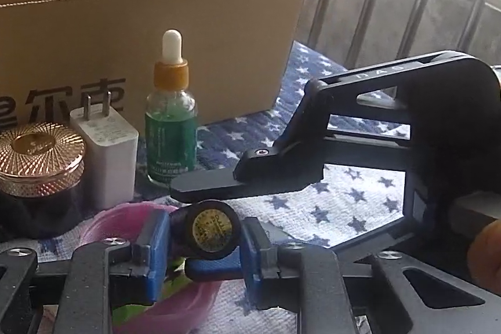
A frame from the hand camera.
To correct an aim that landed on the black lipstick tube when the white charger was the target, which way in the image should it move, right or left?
Left
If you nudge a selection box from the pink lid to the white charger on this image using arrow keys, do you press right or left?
Left
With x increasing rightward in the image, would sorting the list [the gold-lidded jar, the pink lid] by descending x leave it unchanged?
No
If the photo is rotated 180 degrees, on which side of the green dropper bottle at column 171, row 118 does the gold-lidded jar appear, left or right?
Right
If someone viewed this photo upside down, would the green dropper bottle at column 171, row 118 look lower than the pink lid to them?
Yes
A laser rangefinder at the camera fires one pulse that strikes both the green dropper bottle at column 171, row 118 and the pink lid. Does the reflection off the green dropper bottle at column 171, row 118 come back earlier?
No
